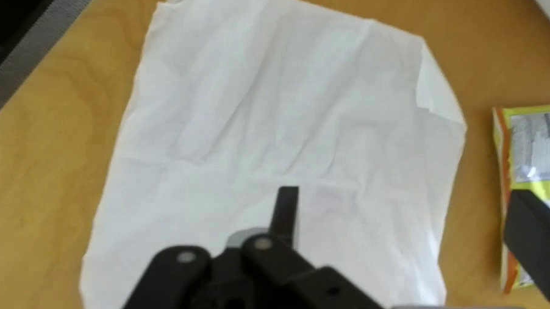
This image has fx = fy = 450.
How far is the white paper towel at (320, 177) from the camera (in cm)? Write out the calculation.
Actual span ≈ 19.8 cm
Endpoints: (114, 152), (450, 193)
Span in pixels = √((450 - 114)² + (193 - 152)²) = 338 px
Distance = focal length × actual span / span in pixels = 450 × 19.8 / 338 = 26.4 cm
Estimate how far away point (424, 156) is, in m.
0.278
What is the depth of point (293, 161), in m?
0.256
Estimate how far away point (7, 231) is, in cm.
22.7
